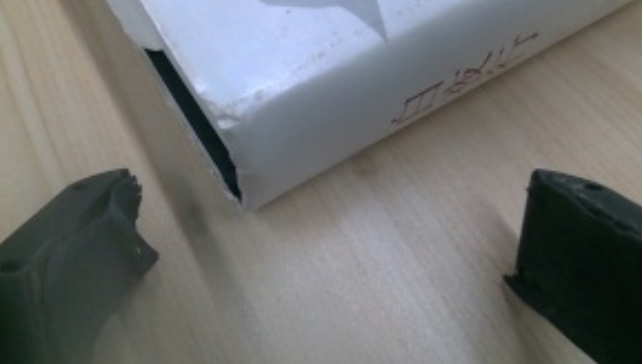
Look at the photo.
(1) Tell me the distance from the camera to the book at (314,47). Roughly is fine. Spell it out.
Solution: eight centimetres
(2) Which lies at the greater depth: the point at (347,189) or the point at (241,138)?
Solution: the point at (347,189)
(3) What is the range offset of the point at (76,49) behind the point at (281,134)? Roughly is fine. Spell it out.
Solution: four centimetres
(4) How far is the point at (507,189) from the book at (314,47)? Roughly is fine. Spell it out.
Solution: six centimetres
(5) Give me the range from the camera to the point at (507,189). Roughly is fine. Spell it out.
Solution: eleven centimetres
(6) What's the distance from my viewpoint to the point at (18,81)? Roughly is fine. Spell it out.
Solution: twelve centimetres
